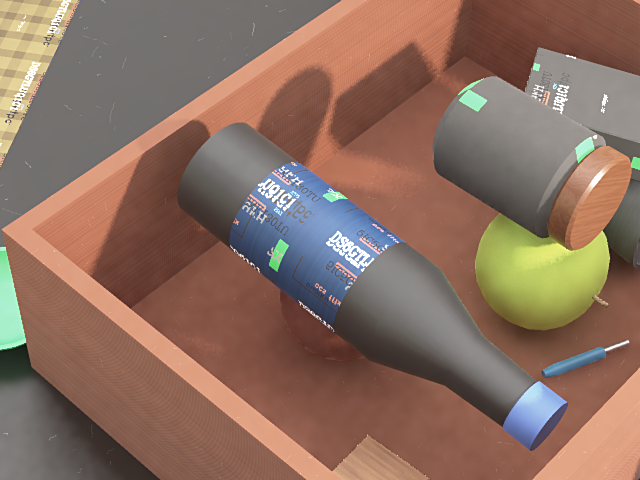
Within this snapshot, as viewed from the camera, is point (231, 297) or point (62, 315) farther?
point (231, 297)

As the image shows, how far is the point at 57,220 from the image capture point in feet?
2.361

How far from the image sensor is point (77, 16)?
39.57 inches

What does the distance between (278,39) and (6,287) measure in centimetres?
28.9

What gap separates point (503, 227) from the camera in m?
0.782

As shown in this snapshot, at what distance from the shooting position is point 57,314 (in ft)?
2.355

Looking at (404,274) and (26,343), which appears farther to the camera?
(26,343)

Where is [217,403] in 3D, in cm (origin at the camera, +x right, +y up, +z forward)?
(-4.8, -7.6, 63.9)

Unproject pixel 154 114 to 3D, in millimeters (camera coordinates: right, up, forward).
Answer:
(-114, 86, 939)

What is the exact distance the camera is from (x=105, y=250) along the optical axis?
30.27 inches

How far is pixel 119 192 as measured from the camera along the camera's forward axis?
74.9 centimetres

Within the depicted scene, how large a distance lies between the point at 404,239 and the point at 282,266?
17.5cm

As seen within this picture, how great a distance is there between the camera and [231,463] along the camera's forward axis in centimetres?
66.4

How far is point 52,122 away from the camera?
0.931 metres

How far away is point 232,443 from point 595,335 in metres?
0.270

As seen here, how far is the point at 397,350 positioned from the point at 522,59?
1.088ft

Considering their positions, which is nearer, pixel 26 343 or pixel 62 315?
pixel 62 315
